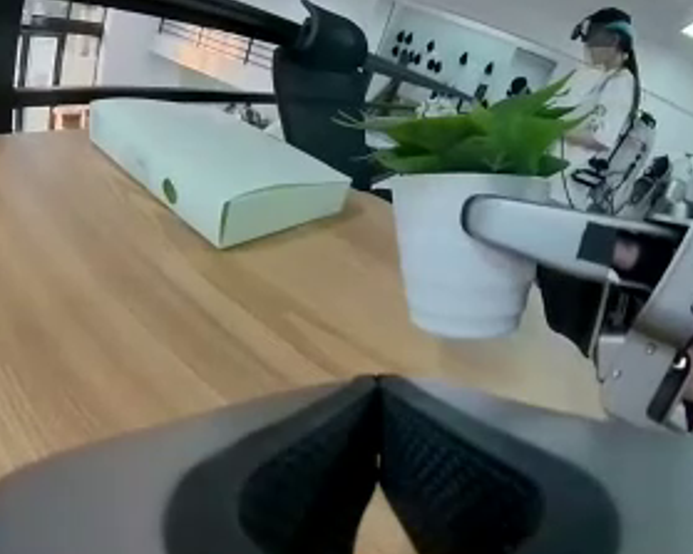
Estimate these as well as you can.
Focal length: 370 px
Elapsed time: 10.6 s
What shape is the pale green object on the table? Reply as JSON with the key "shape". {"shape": "rectangular box"}
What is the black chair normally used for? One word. Sitting
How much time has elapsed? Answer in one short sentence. 10.6 seconds have elapsed.
Which is farther away in this picture, the point at (x=264, y=222) or the pot near (x=448, y=262)? point at (x=264, y=222)
Figure out whether the point at (x=450, y=289) or the point at (x=222, y=50) is nearer the camera. point at (x=450, y=289)
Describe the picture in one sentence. A robot gripper holds a potted green plant over a wooden table with a pale green box on it, while a person wearing headgear stands in the background.
